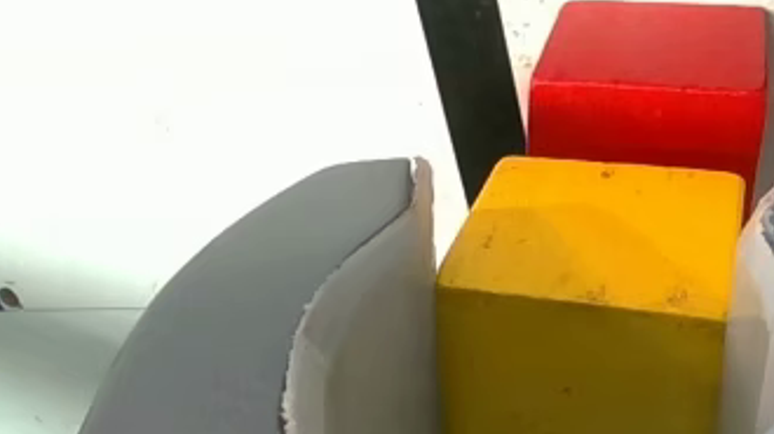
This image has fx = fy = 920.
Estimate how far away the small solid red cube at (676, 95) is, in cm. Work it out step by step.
Physical span ≈ 3.9 cm
Edge pixels: (535, 71), (764, 111)
Span in pixels = √((764 − 535)² + (111 − 71)²) = 232 px
Depth = focal length × physical span ÷ span in pixels = 920 × 3.9 ÷ 232 = 15.5 cm
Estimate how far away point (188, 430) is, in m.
0.08
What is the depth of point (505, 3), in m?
0.19
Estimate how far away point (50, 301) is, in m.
0.29
